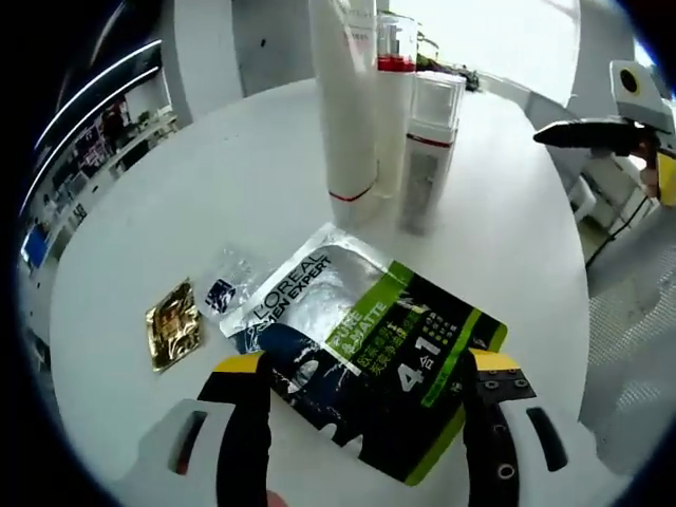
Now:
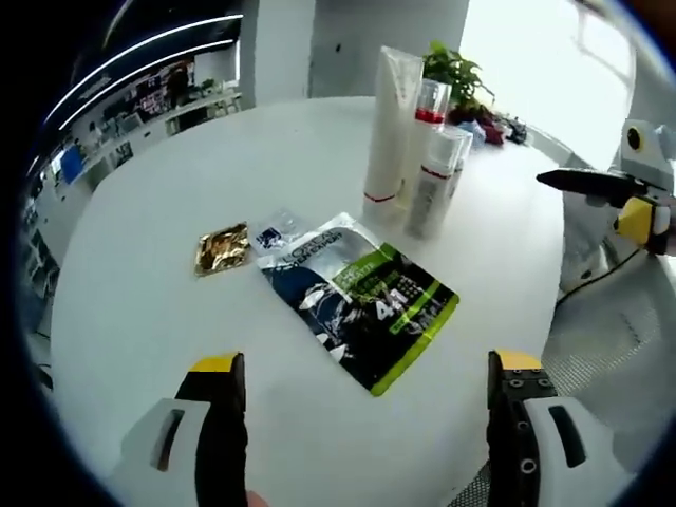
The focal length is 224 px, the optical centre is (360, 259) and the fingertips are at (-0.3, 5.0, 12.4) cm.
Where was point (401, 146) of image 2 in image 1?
[368, 114]
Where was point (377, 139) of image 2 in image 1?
[332, 112]
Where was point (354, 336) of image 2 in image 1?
[373, 423]
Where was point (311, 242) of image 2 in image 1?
[287, 279]
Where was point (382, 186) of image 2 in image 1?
[353, 177]
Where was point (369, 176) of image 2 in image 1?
[330, 168]
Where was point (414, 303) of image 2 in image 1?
[450, 353]
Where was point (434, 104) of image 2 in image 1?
[399, 46]
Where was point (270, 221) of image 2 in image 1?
[216, 268]
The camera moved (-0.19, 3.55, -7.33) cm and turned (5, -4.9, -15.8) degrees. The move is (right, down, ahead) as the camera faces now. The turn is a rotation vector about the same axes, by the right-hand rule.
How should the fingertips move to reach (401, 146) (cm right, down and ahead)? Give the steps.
Same point in image 1: (368, 114)
Lens distortion: large, but it has little effect on this depth
Corrected for the turn = (368, 114) rotated by (-5, 4.9, 15.8) degrees = (421, 148)
Shift in x = 421 - 401 = 20 px
Pixels from centre = 421 - 360 = 61 px
Depth = (focal length * move right - pixels from centre * move ahead) / shift = (224 * (-0.19) - 61 * (-7.33)) / 20 = (-42.56 - (-447.13)) / 20 = 404.57 / 20 = 20.2 cm
Right of the camera ≈ 4.2 cm
Down from the camera ≈ -11.4 cm
From the fingertips = (right, down, depth) - fingertips = (4.2, -11.4, 20.2) - (-0.3, 5.0, 12.4) = (4.5, -16.4, 7.8) cm
Between the fingers? no
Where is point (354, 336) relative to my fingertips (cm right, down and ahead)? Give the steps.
Same point in image 1: (373, 423)
Lens distortion: too large to triangulate
Depth ≈ 16.5 cm
Right of the camera ≈ -0.4 cm
Down from the camera ≈ 5.9 cm
From the fingertips = (right, down, depth) - fingertips = (-0.4, 5.9, 16.5) - (-0.3, 5.0, 12.4) = (-0.1, 0.9, 4.1) cm
Between the fingers? no
